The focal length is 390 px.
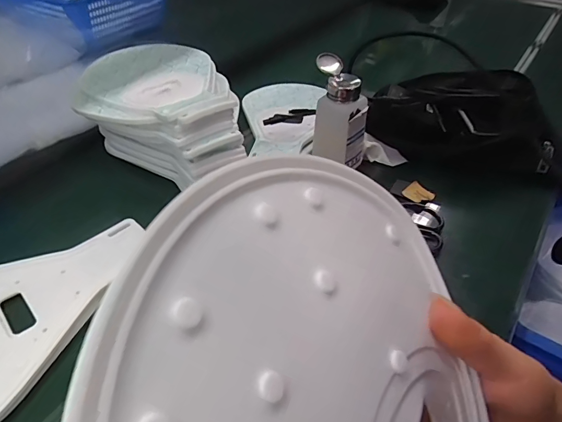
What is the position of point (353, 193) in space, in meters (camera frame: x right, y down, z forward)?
(0.031, -0.008, 0.169)

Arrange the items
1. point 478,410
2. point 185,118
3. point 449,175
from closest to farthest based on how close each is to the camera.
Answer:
point 478,410
point 185,118
point 449,175

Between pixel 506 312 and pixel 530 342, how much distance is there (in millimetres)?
54

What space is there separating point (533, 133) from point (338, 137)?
0.255m

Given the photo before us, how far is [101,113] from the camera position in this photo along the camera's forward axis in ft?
1.575

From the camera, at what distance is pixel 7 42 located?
73.5cm

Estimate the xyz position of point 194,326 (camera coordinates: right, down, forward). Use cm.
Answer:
(-2.2, 2.8, 9.8)

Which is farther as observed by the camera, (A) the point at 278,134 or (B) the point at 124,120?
(A) the point at 278,134

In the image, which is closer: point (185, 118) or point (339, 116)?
point (185, 118)

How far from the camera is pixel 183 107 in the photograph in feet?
1.361

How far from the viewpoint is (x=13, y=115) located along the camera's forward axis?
658 millimetres

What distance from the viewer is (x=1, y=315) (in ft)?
1.237

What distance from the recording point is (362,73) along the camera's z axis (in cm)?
157.0

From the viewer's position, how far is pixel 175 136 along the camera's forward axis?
419 millimetres

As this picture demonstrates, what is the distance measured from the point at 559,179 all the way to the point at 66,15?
90.8cm

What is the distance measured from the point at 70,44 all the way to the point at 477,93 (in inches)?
30.16

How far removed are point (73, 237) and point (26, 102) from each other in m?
0.258

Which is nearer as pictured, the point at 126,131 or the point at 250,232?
the point at 250,232

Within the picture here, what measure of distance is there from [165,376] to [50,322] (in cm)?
34.5

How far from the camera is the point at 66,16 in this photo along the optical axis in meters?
0.783

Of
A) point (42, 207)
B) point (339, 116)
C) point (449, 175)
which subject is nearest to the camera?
point (339, 116)

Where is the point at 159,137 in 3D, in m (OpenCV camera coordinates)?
(-0.143, -0.086, 0.462)

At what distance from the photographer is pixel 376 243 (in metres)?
0.167
